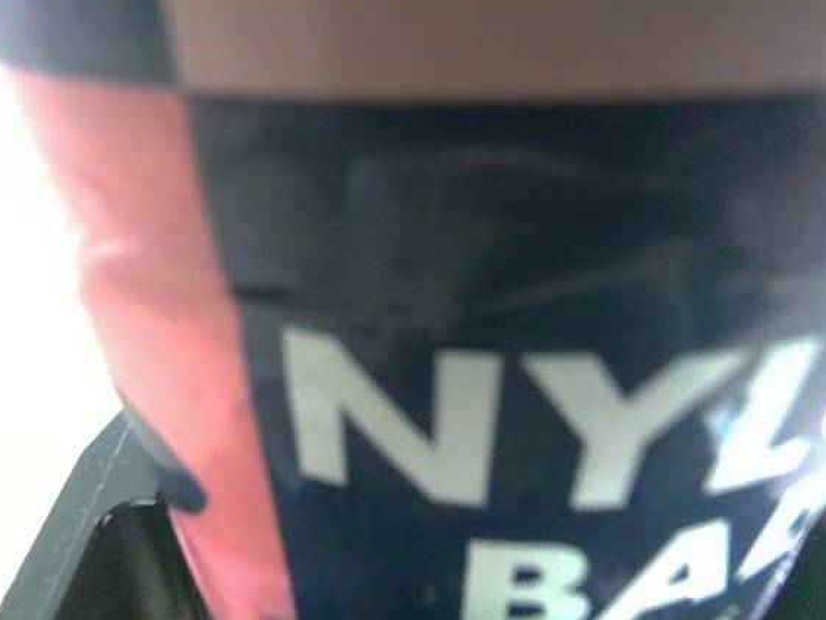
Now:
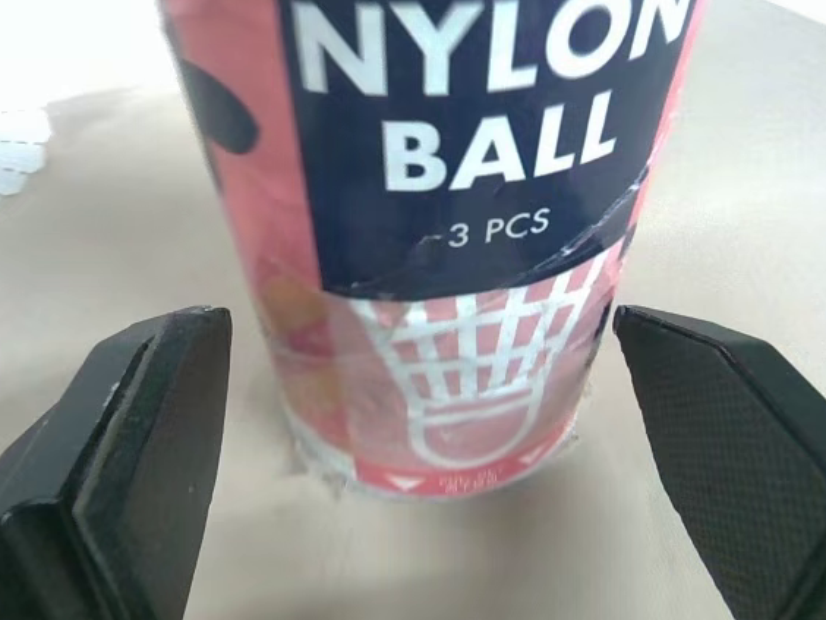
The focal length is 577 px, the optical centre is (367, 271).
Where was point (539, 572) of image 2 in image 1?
out of view
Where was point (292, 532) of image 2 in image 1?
out of view
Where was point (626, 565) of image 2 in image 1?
out of view
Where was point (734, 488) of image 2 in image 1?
out of view
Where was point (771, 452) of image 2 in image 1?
out of view
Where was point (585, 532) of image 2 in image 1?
out of view
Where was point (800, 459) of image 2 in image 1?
out of view
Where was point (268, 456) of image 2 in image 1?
out of view
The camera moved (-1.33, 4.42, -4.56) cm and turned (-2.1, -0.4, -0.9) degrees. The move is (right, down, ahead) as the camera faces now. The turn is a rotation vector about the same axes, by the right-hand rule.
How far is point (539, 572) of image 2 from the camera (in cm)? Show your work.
Match in image 1: out of view, so can't triangulate
Depth ≈ 9.0 cm
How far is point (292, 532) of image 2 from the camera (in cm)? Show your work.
Match in image 1: out of view, so can't triangulate
Depth ≈ 9.7 cm
